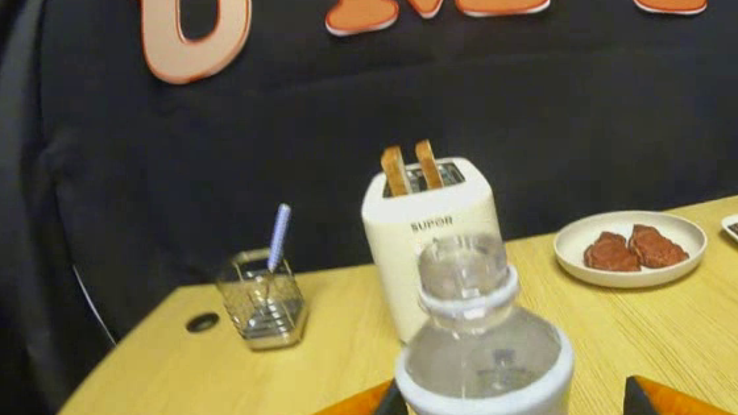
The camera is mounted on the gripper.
[INFO] the surface at 508,221 range from camera (cm): 62.9
[INFO] the surface at 647,183 ↔ the surface at 697,129 distance (cm): 14.7
[INFO] range to the surface at 218,5 (cm): 60.7
